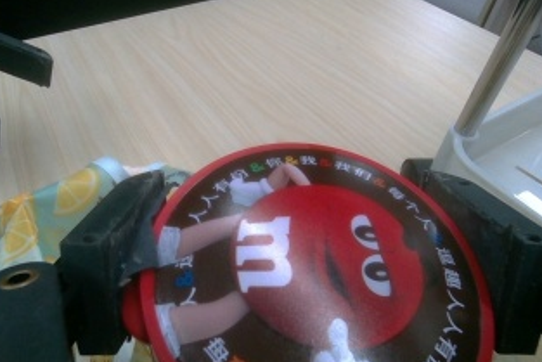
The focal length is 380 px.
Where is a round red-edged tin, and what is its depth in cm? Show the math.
Position in the image: (329, 253)
Opposite edges: (179, 259), (473, 259)
Size in pixels = 473 − 179 = 294 px
Real size ≈ 6.0 cm
Distance from the camera = focal length × real size / size in pixels = 380 × 6.0 / 294 = 7.8 cm
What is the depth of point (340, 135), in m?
0.324
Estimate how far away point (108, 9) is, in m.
0.879
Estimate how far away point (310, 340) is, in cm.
6.5
